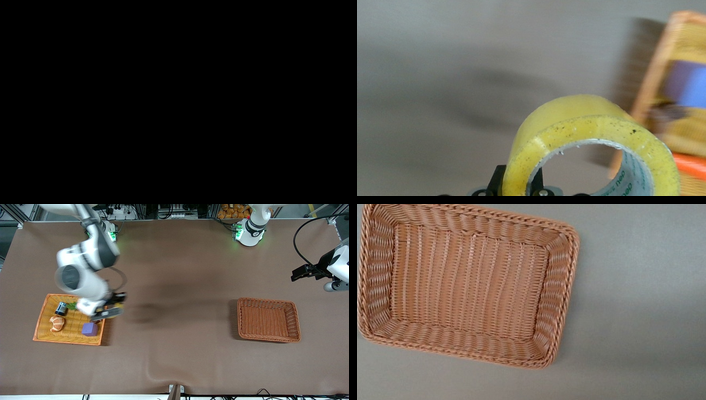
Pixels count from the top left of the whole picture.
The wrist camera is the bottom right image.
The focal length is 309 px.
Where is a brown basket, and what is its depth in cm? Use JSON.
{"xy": [377, 265], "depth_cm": 52.0}
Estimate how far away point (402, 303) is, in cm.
56.8
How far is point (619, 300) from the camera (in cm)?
57.3
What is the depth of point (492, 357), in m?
0.54
